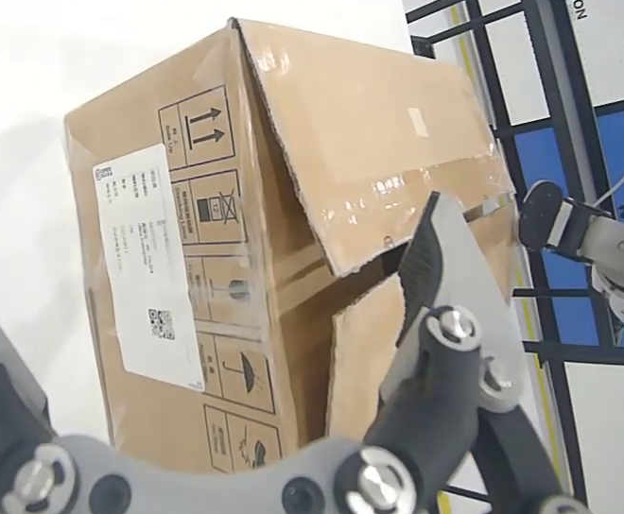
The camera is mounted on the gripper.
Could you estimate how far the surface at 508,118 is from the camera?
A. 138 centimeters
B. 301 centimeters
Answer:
B
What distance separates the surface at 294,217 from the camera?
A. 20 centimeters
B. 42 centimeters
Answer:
A
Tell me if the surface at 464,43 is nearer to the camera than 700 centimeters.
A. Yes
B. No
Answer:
A
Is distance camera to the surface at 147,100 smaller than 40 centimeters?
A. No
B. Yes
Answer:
B
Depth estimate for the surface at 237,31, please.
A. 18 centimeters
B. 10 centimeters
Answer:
A
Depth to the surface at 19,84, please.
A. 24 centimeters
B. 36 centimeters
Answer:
A
